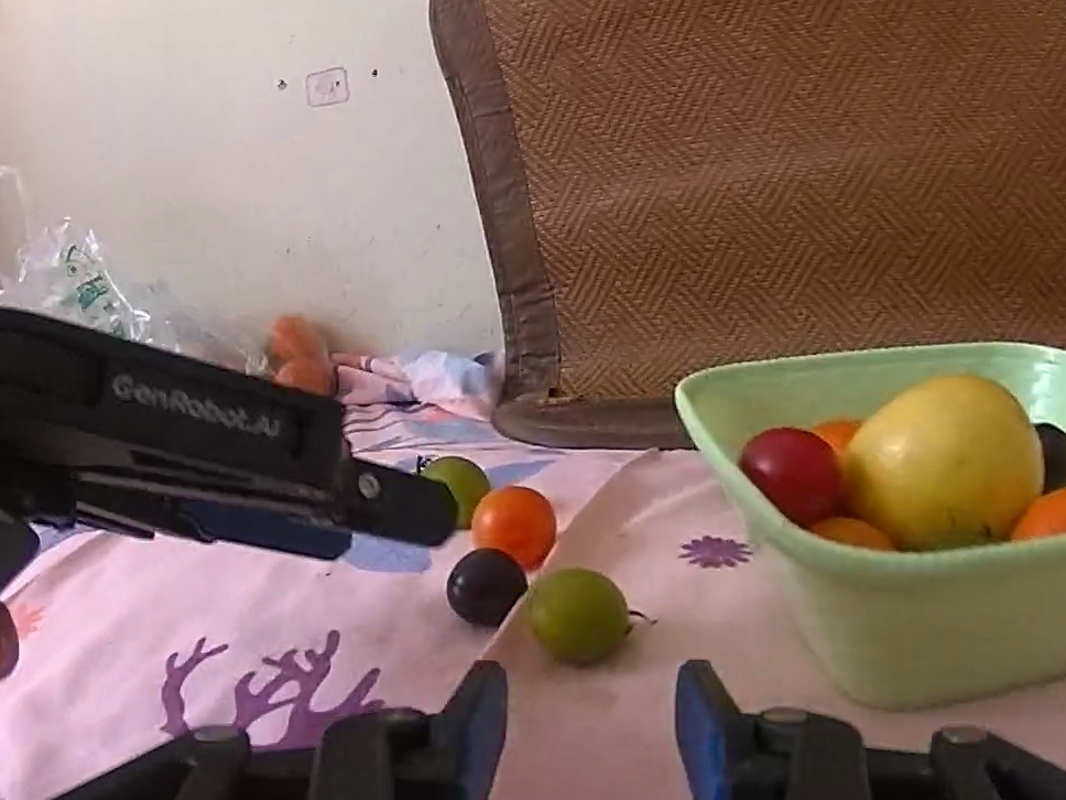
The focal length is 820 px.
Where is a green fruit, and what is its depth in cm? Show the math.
Position in the image: (578, 612)
Edge pixels: (542, 578), (614, 651)
Size in the image = sqrt((614 - 542)**2 + (651 - 578)**2) = 103 px
Actual size ~ 2.8 cm
Depth = focal length * actual size / size in the image = 820 * 2.8 / 103 = 22.3 cm
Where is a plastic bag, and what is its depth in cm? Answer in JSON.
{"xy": [57, 273], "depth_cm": 49.1}
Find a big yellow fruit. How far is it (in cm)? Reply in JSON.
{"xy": [945, 467], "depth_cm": 21.0}
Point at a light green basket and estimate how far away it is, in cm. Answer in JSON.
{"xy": [909, 631], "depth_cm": 17.1}
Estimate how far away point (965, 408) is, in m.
0.21
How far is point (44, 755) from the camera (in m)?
0.20
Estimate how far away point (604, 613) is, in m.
0.22
